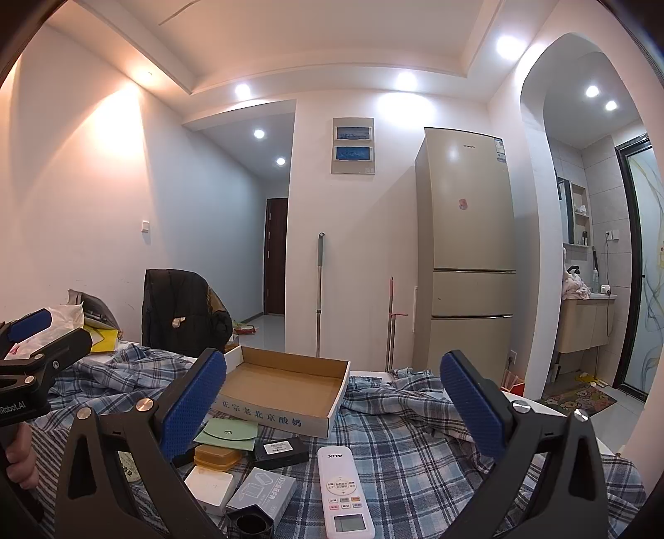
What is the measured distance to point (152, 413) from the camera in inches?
2.27

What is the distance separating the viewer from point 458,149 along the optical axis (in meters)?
1.18

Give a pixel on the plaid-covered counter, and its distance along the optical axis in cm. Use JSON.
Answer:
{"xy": [399, 431], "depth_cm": 30.6}

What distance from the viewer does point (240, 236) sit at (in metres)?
3.68

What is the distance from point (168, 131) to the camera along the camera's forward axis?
180.7 centimetres

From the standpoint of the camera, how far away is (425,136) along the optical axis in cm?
121.5

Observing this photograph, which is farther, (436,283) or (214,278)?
(214,278)

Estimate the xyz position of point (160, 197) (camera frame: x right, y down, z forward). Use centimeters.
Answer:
(-158.0, -73.6, 189.8)

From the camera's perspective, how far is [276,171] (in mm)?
3865

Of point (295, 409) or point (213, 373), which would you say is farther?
point (295, 409)

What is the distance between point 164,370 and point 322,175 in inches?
67.53

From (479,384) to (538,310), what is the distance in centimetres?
170.4

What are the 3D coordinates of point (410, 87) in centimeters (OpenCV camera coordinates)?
(66.5, -158.1, 162.2)

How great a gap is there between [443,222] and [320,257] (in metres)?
0.89

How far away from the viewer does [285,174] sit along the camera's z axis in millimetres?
4024

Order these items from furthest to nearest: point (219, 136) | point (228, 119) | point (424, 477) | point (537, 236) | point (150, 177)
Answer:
point (219, 136), point (228, 119), point (150, 177), point (537, 236), point (424, 477)

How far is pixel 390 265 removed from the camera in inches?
68.86

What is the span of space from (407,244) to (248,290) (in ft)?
9.85
